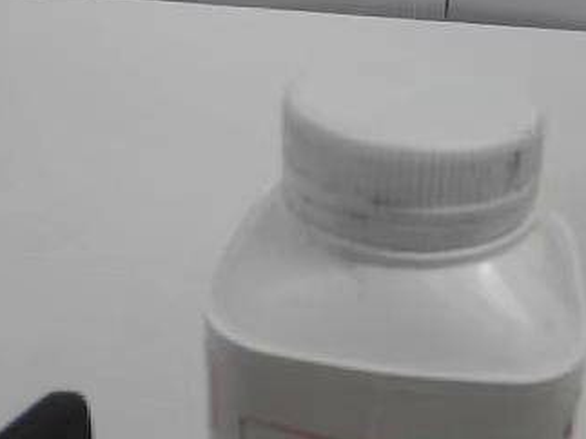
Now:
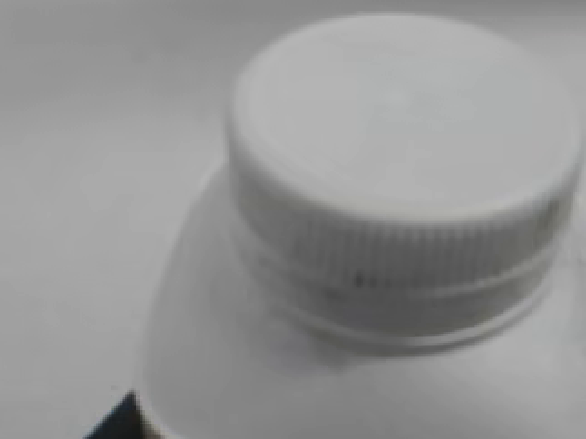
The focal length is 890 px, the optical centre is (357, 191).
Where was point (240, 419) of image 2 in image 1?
moved
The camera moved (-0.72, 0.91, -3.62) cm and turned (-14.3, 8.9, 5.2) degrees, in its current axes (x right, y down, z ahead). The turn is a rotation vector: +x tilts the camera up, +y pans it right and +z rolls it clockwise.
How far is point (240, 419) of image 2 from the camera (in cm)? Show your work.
Same point in image 1: it moved, so can't triangulate
Depth ≈ 8.9 cm
